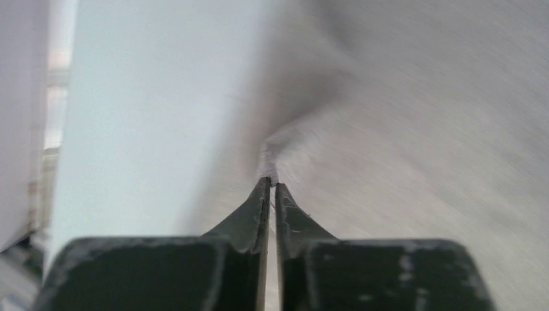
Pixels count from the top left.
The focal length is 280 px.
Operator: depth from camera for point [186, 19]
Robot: 6.8 inches.
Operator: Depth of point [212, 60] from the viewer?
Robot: 7.0 inches.
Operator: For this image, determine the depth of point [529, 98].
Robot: 5.5 inches.
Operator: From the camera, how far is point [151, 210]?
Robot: 9.7 inches.
